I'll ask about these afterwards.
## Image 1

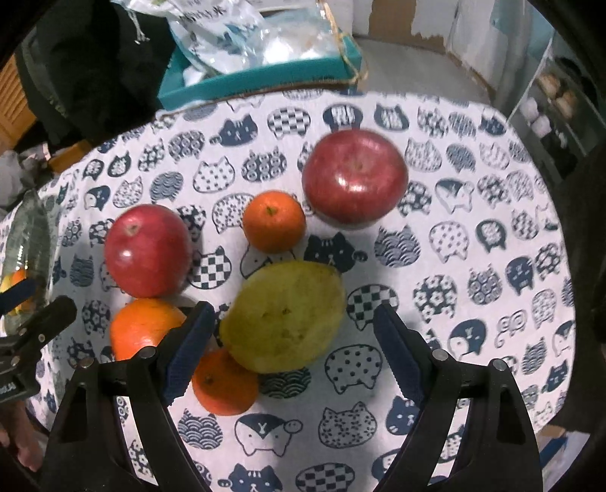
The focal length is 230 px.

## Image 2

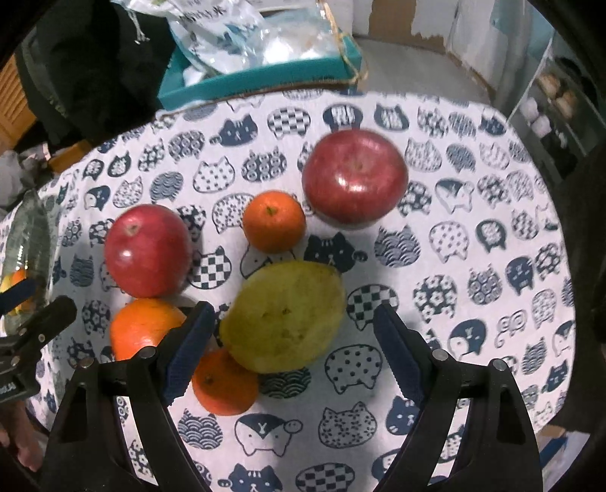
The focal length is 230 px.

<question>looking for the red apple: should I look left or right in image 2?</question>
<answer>left</answer>
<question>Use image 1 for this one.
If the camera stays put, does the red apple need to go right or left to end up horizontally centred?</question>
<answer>right</answer>
